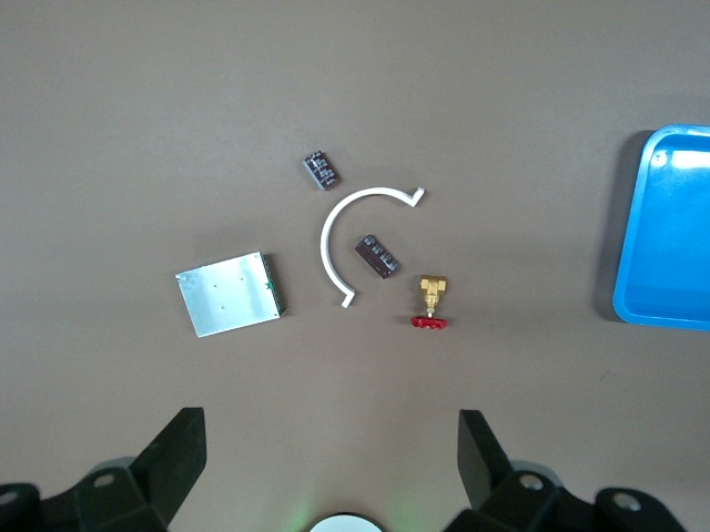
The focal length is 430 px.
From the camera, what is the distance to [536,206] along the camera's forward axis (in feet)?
1.96

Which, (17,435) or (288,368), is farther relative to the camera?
(17,435)

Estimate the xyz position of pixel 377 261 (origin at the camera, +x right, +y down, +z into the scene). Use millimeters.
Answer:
(27, -13, 599)

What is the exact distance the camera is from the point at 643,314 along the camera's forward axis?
0.59 metres

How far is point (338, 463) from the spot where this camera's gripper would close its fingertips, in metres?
0.58

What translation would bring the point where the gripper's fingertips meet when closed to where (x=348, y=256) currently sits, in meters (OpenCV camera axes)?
(-0.004, -0.083, 0.464)

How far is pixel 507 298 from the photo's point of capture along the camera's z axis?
623 mm

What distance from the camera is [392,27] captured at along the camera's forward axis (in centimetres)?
56.6

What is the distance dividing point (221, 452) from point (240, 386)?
4.94 inches

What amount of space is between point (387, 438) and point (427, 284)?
0.26 metres

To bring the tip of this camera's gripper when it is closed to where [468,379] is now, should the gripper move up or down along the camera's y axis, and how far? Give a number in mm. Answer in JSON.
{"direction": "down", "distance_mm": 103}

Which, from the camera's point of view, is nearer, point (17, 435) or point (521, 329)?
point (521, 329)

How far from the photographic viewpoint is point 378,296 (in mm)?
636

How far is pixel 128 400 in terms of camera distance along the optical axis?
697 mm

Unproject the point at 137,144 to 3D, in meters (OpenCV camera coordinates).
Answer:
(-0.321, -0.183, 0.619)

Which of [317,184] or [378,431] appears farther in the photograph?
[378,431]

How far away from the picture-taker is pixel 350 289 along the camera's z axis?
2.024 feet

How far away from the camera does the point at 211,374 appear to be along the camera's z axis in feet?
2.22

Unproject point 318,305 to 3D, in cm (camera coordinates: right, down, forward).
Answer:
(-5.9, 5.2, 64.5)

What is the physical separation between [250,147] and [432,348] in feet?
1.29

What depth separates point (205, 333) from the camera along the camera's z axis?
62.9cm

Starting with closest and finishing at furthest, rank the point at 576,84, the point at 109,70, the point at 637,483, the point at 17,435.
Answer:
the point at 576,84 → the point at 109,70 → the point at 637,483 → the point at 17,435

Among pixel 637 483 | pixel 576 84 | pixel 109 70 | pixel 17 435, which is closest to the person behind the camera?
pixel 576 84

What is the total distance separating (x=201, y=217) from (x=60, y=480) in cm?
53.2

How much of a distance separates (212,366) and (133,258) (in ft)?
0.67

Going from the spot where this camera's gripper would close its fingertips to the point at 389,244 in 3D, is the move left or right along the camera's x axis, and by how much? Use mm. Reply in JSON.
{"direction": "right", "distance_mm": 56}

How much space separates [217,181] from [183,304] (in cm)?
19.7
